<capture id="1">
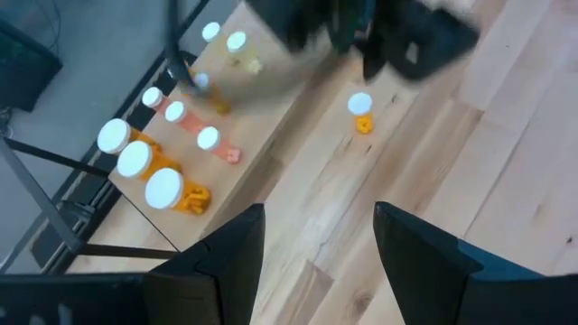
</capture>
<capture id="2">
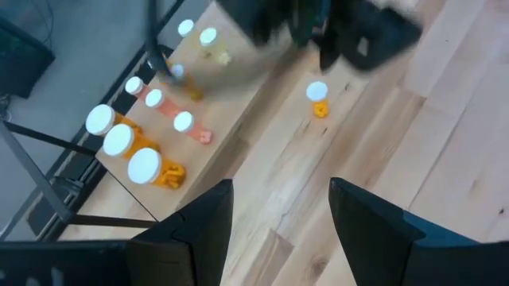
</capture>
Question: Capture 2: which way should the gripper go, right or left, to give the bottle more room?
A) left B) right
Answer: B

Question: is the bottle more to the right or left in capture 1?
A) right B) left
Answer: B

